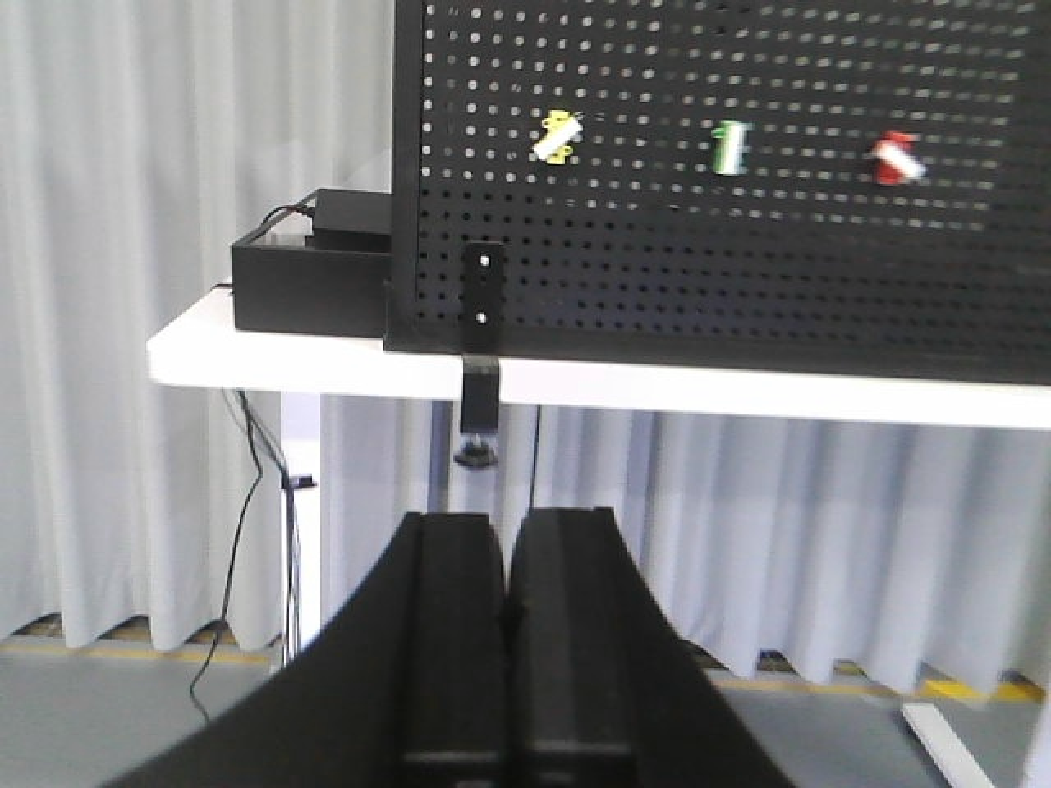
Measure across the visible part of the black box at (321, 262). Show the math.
Physical size ≈ 12.6 cm
Endpoints: (231, 259), (389, 265)
Size in the image = √((389 − 231)² + (265 − 259)²) = 158 px
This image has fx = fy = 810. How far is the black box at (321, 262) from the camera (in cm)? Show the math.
Depth = focal length × physical size ÷ size in the image = 810 × 12.6 ÷ 158 = 64.6 cm
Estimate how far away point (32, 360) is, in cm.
136.1
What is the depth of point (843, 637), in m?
1.585
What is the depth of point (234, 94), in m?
1.236
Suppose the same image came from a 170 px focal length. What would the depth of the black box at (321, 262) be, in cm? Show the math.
Depth = focal length × physical size ÷ size in the image = 170 × 12.6 ÷ 158 = 13.6 cm
